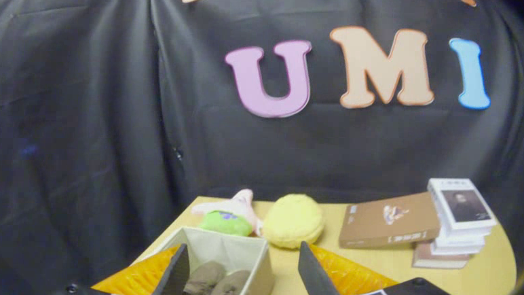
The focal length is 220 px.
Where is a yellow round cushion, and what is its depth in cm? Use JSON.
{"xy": [293, 224], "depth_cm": 51.4}
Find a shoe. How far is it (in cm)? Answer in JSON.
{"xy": [227, 291], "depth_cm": 35.8}
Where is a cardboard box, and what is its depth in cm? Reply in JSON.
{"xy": [239, 251], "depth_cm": 40.9}
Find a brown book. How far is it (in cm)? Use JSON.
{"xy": [390, 221], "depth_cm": 47.1}
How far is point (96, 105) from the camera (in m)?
0.642
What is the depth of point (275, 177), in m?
0.893
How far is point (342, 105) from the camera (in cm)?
67.8
